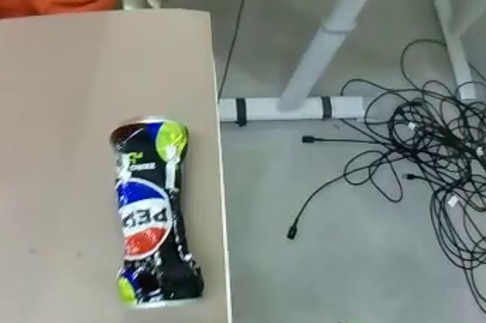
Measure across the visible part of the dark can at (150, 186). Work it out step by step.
Physical span ≈ 10.8 cm
Edges: (144, 119), (163, 304)
Span in the image = √((163 − 144)² + (304 − 119)²) = 186 px
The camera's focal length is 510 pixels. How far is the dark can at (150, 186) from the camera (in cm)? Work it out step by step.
Depth = focal length × physical span / span in the image = 510 × 10.8 / 186 = 29.6 cm
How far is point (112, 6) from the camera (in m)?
0.46
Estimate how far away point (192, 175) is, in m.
0.34
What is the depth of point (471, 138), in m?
1.29
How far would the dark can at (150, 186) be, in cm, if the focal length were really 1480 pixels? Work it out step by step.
Depth = focal length × physical span / span in the image = 1480 × 10.8 / 186 = 85.9 cm
